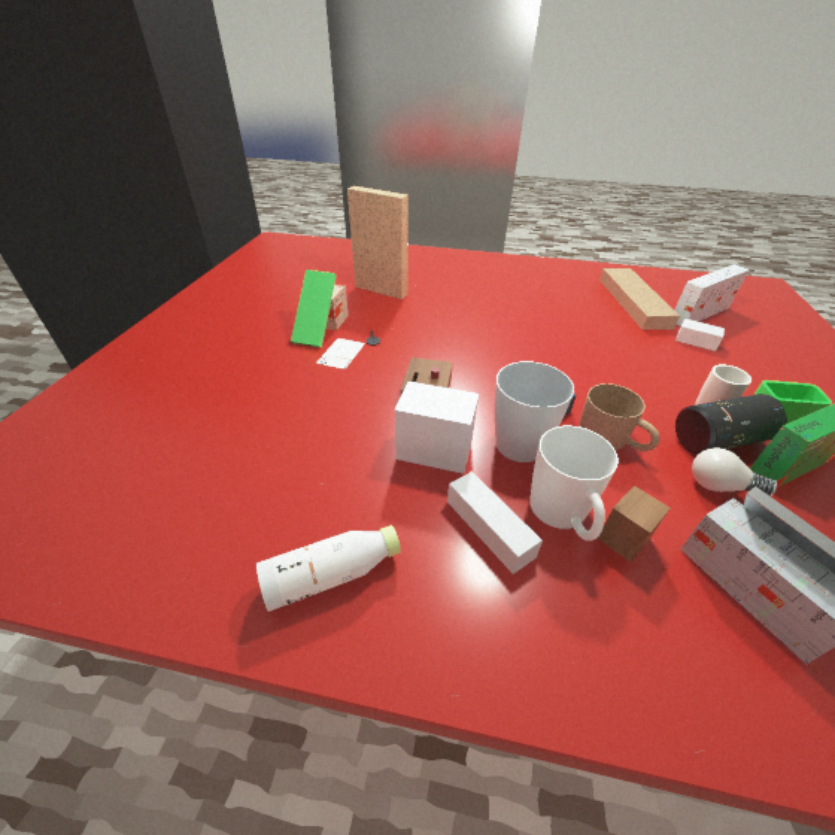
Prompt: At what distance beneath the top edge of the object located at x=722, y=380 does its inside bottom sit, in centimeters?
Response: 6.0

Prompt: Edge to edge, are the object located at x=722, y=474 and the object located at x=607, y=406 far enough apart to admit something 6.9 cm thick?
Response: no

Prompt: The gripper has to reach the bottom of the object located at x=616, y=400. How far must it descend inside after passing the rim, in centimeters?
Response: 6.2

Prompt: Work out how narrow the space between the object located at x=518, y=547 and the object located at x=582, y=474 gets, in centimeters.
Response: 3.7

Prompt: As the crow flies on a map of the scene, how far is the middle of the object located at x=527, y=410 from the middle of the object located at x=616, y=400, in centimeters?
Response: 12.5

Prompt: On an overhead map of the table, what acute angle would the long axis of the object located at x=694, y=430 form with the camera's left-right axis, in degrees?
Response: 15

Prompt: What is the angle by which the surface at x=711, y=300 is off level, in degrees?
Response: 90

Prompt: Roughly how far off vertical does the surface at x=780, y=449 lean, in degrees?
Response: 0

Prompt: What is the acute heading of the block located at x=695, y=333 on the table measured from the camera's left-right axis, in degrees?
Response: 32

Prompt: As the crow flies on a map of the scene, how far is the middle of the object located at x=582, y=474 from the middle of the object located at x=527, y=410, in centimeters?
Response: 10.7

